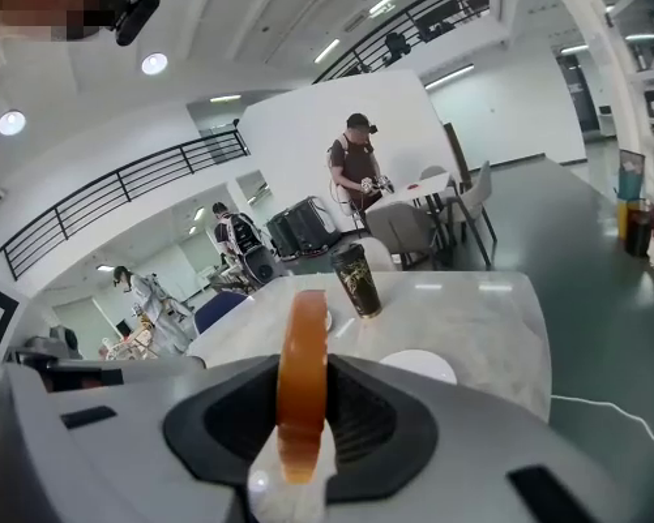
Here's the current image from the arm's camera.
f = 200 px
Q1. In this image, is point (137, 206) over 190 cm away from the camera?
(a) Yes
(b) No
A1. (a)

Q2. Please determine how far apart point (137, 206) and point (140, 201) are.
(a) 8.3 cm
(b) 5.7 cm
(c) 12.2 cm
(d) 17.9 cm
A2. (c)

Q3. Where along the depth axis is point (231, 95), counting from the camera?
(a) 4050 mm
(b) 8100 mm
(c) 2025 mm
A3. (a)

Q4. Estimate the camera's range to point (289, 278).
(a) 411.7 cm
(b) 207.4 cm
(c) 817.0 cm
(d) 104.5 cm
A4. (d)

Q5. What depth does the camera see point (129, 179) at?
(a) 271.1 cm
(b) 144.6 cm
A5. (a)

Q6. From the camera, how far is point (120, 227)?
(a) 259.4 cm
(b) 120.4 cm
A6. (a)

